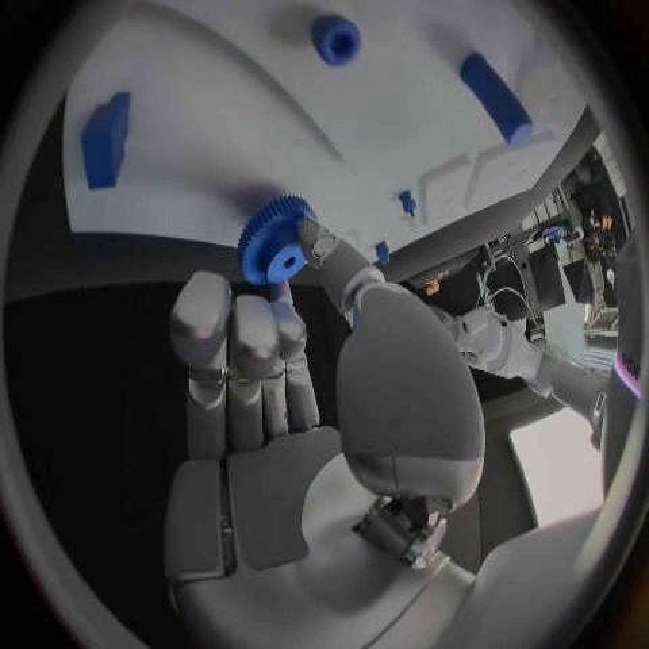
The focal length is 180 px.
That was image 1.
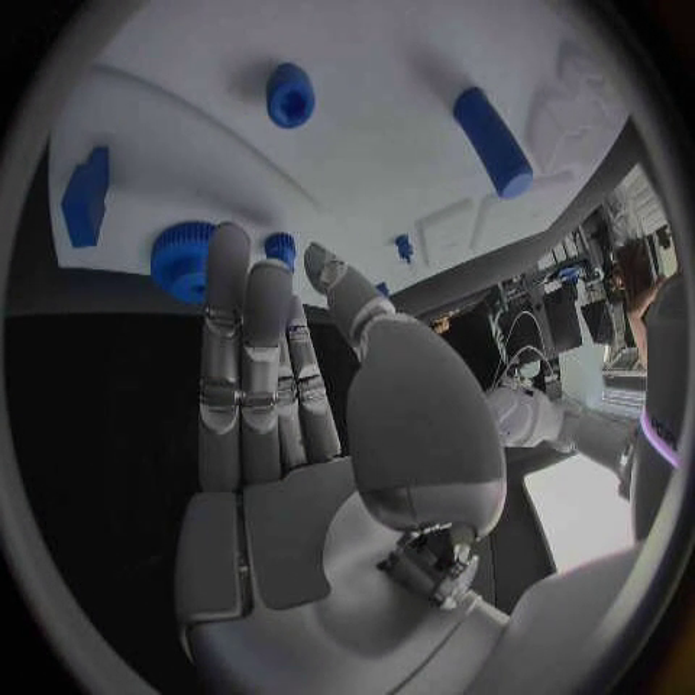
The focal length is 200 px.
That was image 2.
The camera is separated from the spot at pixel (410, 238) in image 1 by 27.0 cm.
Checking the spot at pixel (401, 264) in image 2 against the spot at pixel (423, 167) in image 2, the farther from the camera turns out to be the spot at pixel (401, 264) in image 2.
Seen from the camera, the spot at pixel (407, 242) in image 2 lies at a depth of 16.3 cm.
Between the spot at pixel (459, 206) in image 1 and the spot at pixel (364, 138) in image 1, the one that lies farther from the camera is the spot at pixel (459, 206) in image 1.
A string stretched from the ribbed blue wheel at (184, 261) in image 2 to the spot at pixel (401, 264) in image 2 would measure 21.5 cm.
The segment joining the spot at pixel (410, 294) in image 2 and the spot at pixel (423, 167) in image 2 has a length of 31.6 cm.
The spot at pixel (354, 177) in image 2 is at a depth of 8.8 cm.
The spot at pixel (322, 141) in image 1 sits 8.5 cm from the camera.
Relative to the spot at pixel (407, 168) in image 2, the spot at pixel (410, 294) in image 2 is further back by 30.1 cm.
